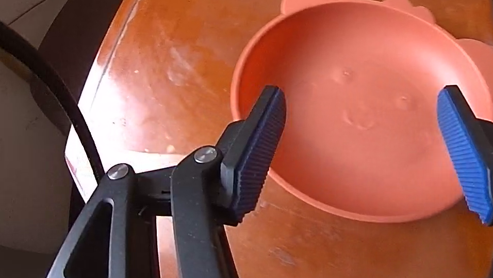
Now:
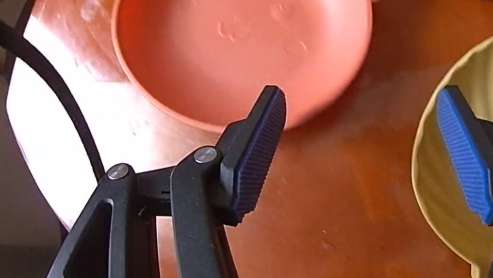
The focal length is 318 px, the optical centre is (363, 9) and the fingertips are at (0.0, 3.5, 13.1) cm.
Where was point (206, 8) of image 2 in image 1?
[327, 92]
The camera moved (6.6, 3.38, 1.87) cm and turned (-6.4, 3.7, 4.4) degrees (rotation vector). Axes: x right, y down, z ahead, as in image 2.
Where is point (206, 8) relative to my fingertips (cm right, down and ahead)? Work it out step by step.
Same point in image 1: (327, 92)
Lens distortion: too large to triangulate
Depth by eye ≈ 18.1 cm
Right of the camera ≈ -9.9 cm
Down from the camera ≈ -0.1 cm
From the fingertips = (right, down, depth) - fingertips = (-9.9, -0.1, 18.1) - (0.0, 3.5, 13.1) = (-9.9, -3.6, 5.0) cm
Between the fingers? no
